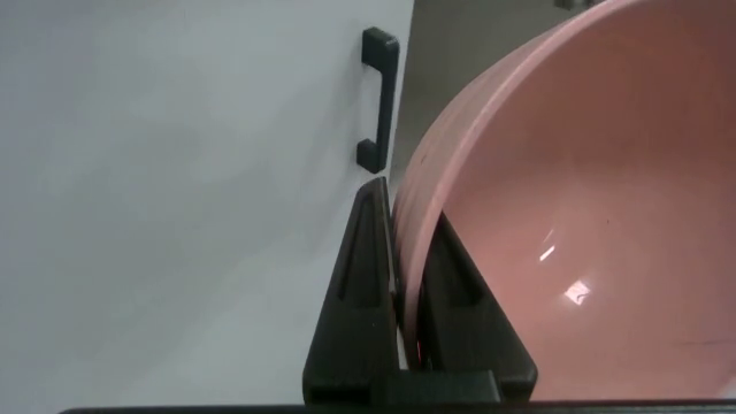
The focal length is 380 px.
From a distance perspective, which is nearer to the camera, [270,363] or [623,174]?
[623,174]

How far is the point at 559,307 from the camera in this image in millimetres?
152

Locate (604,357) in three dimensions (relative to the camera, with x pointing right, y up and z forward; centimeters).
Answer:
(9.3, -5.7, 14.5)

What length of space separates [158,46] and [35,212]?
3.60 inches

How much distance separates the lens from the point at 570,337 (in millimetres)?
149

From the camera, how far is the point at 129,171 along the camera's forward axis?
187mm

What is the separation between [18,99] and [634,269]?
0.25 meters

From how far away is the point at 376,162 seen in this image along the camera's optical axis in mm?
296

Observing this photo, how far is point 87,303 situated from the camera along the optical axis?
0.696ft

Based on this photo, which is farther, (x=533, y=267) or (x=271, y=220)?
(x=271, y=220)

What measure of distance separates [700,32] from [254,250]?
0.876 ft

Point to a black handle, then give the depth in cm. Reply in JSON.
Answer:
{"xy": [388, 98], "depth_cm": 25.9}

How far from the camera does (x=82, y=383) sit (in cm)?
24.1

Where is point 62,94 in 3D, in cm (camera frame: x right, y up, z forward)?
(-12.0, 4.6, 15.0)

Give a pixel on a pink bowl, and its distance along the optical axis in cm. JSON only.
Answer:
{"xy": [575, 219], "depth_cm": 15.2}

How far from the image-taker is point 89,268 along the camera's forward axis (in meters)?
0.20

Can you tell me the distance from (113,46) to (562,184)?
0.620 feet

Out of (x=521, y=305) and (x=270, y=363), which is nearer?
(x=521, y=305)

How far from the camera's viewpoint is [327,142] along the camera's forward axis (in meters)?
0.28
